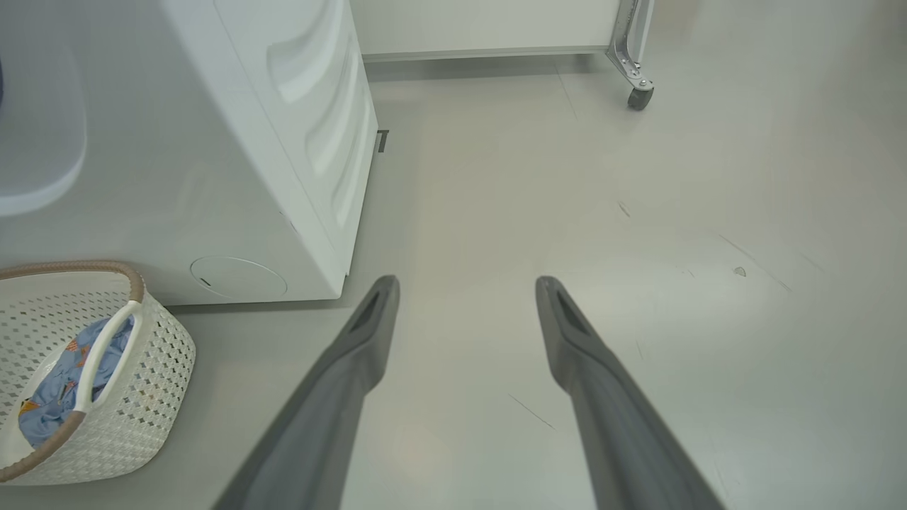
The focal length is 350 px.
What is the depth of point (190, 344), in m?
0.44
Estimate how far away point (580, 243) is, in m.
0.56
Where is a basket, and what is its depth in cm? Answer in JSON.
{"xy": [89, 287], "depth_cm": 40.4}
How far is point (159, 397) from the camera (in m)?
0.37
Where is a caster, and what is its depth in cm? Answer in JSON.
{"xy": [640, 96], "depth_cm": 76.9}
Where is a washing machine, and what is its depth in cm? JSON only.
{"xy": [190, 122], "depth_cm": 25.9}
